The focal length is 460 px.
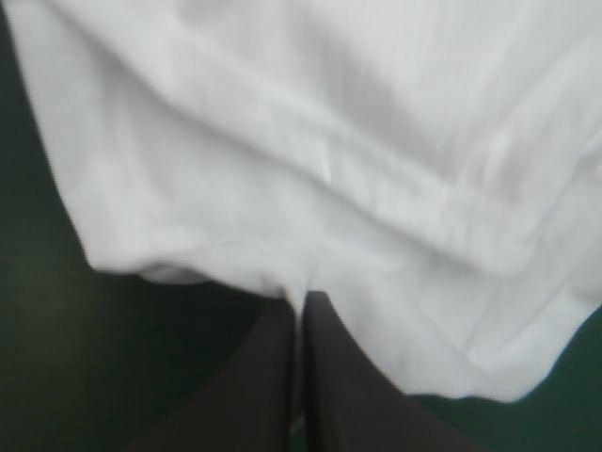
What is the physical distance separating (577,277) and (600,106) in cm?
6.2

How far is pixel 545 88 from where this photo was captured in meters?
0.17

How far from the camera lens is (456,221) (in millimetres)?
162

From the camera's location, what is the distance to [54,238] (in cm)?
15.2

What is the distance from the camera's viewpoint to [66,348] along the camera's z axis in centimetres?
16.0

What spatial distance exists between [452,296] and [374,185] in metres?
0.05

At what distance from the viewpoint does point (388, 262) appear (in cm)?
16.1

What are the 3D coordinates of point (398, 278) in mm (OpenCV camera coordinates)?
(35, 26, 162)

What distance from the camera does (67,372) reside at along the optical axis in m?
0.16

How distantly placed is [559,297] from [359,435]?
0.473 ft

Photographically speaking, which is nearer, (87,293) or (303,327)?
(303,327)

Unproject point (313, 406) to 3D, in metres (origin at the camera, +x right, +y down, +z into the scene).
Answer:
(0.003, 0.037, 0.085)

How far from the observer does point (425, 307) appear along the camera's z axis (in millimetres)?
165

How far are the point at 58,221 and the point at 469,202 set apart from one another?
13.8cm

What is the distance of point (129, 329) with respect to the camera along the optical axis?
6.31 inches

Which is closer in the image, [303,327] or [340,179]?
[303,327]

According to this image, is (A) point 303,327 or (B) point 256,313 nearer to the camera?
(A) point 303,327
